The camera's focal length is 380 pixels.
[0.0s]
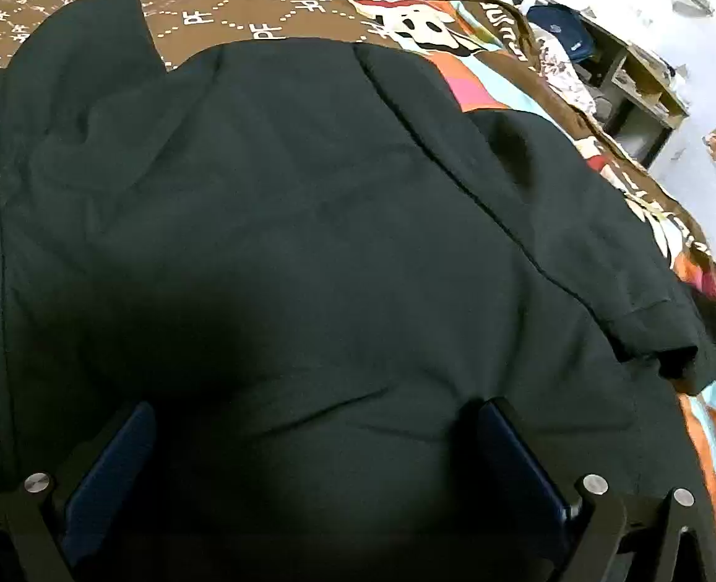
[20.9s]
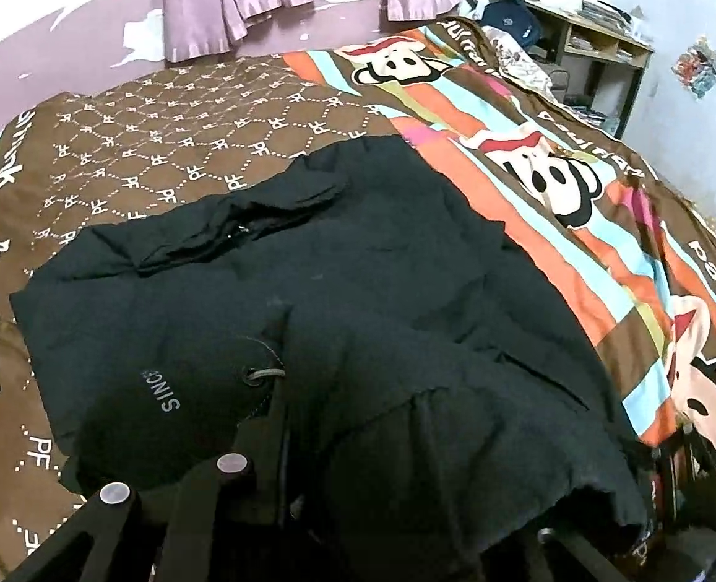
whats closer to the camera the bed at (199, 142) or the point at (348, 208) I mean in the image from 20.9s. the point at (348, 208)
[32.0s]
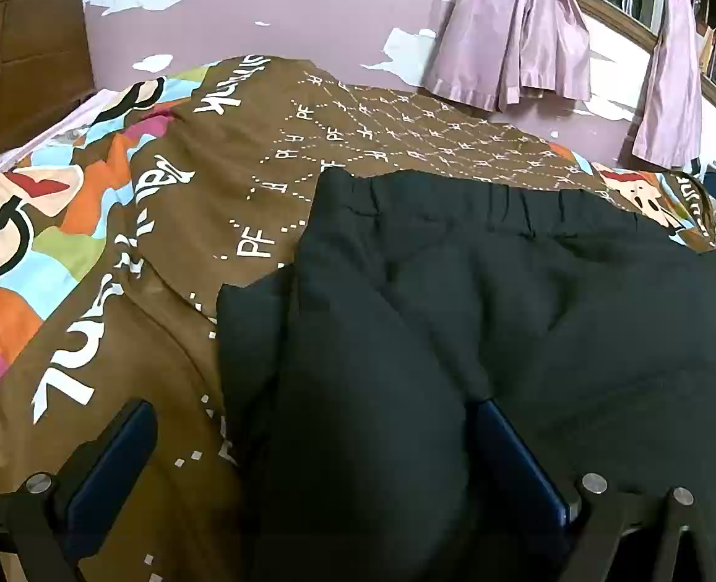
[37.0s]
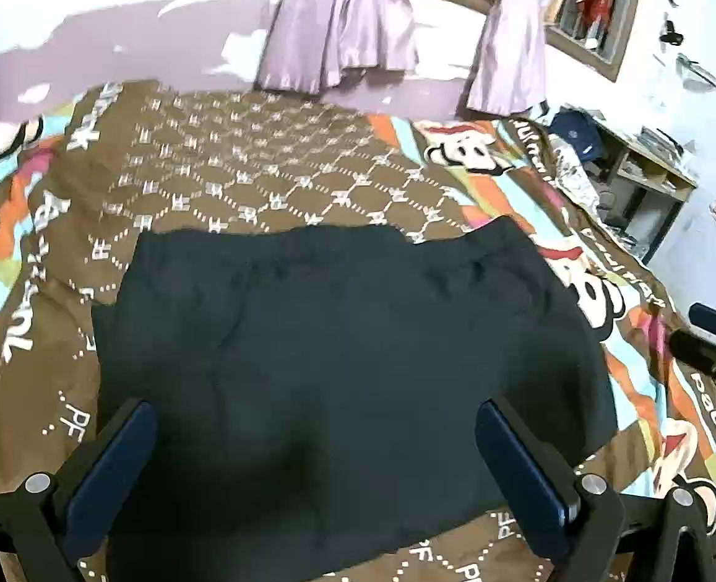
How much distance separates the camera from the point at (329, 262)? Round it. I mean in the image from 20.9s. 13 inches
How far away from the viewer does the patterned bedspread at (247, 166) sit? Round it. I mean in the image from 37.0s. 25 inches
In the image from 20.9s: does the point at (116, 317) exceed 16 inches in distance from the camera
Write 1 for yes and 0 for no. 0
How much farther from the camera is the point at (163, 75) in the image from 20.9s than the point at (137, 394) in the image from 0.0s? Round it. 27 inches
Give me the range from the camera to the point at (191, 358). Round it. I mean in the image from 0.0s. 4 inches
